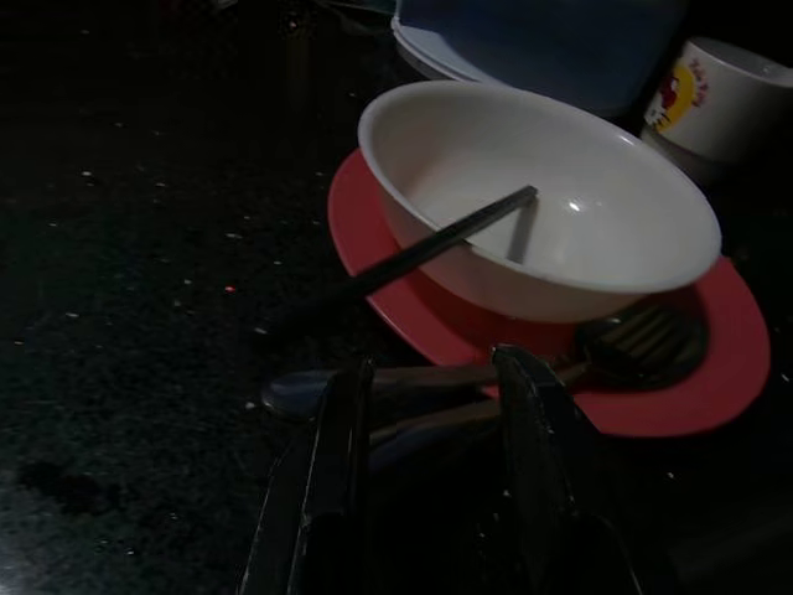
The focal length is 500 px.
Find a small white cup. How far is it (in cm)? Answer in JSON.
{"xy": [725, 96], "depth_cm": 33.5}
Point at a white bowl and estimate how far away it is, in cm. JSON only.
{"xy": [621, 228], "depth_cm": 23.7}
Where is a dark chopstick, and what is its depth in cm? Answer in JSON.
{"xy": [398, 265], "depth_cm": 15.1}
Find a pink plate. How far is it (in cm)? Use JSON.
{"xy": [450, 329], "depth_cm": 18.6}
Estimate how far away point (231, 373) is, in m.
0.16
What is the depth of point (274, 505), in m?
0.07
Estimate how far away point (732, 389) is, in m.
0.19
